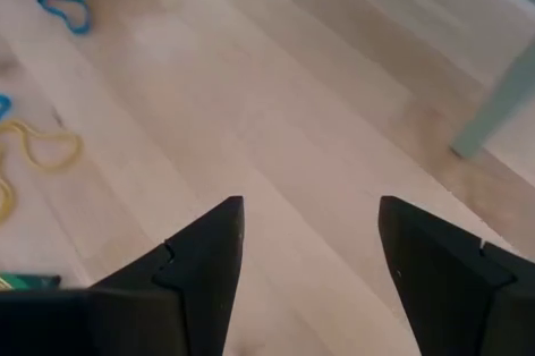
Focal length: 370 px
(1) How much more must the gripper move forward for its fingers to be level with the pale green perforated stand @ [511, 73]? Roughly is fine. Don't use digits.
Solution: Ten centimetres
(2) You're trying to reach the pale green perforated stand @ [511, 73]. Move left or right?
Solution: Right
